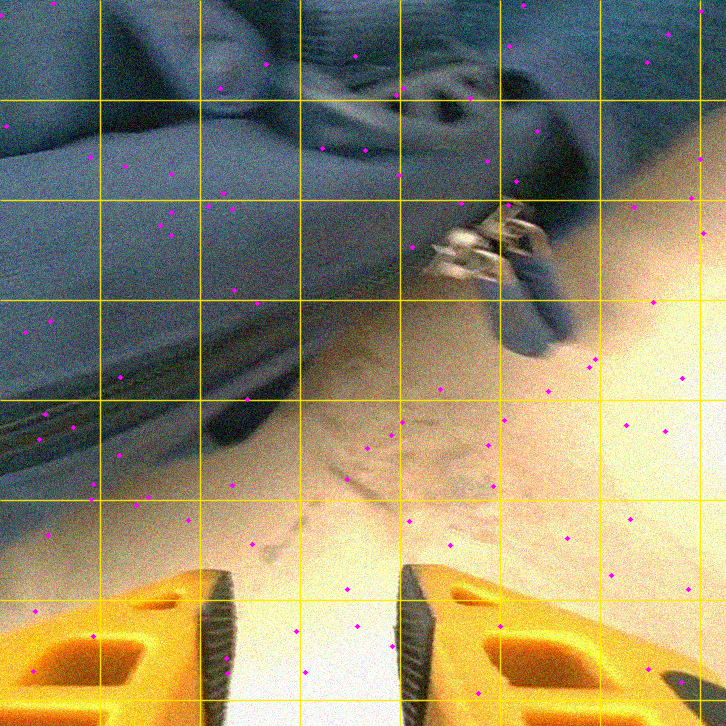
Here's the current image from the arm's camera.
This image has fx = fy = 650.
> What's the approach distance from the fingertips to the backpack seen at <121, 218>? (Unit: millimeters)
32
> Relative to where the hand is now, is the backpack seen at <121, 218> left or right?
left
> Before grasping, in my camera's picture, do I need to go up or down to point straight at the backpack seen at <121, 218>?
up
